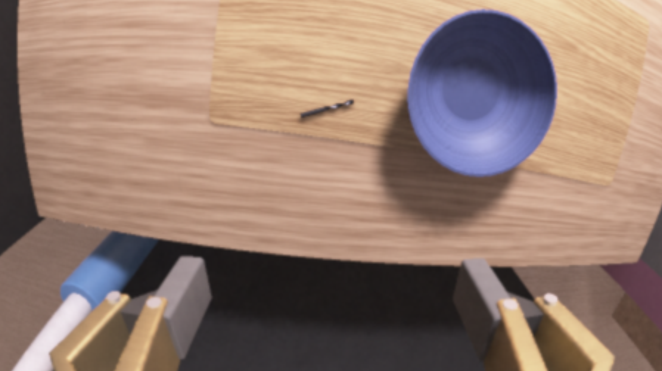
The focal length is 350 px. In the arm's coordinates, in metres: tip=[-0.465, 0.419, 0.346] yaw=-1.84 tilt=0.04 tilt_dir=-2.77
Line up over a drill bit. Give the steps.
Drill bit: pixel (325, 108)
Where the gripper would land: (326, 121)
Error right in the picture ≈ -0.001 m
Error up in the picture ≈ 0.014 m
Picture right, in the arm's axes = (cos(yaw), sin(yaw)) = (cos(-1.84), sin(-1.84)) = (-0.266, -0.964)
Picture up, in the arm's axes = (-sin(yaw), cos(yaw)) = (0.964, -0.266)
Move = error right * picture right + error up * picture up = -0.001 * (-0.266, -0.964) + 0.014 * (0.964, -0.266) = (0.014, -0.003) m
New position = tip + move = (-0.465, 0.419) + (0.014, -0.003) = (-0.451, 0.416) m
Length of the move = sqrt(0.014^2 + (-0.003)^2) = 0.014 m
Already lined up (within 0.02 m)? 0.014 < 0.02, so yes
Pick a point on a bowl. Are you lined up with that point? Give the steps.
Bowl: pixel (482, 93)
Where the gripper would land: (326, 121)
Error right in the picture ≈ 0.173 m
Error up in the picture ≈ 0.036 m
Picture right, in the arm's axes = (cos(yaw), sin(yaw)) = (cos(-1.84), sin(-1.84)) = (-0.266, -0.964)
Picture up, in the arm's axes = (-sin(yaw), cos(yaw)) = (0.964, -0.266)
Move = error right * picture right + error up * picture up = 0.173 * (-0.266, -0.964) + 0.036 * (0.964, -0.266) = (-0.011, -0.176) m
New position = tip + move = (-0.465, 0.419) + (-0.011, -0.176) = (-0.476, 0.243) m
Length of the move = sqrt((-0.011)^2 + (-0.176)^2) = 0.176 m
Lined up (within 0.02 m)? 0.176 >= 0.02, so no
